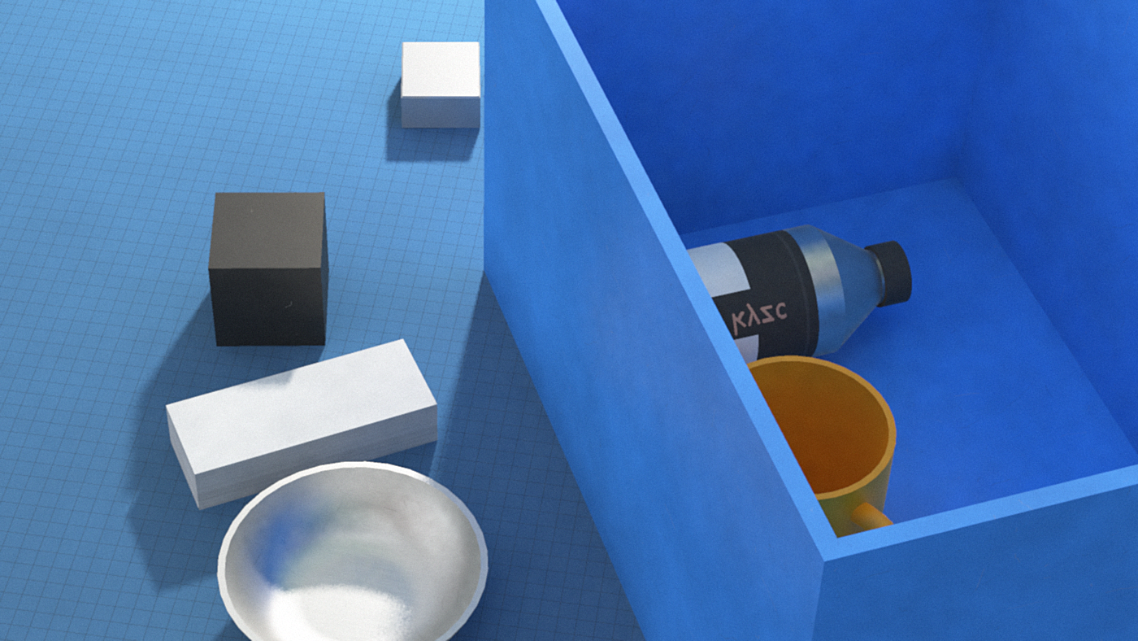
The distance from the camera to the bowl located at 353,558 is 1.071 m.
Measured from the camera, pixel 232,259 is 1.132 m away.
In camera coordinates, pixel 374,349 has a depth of 1.132 m.
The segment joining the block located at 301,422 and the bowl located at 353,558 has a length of 0.070 m.
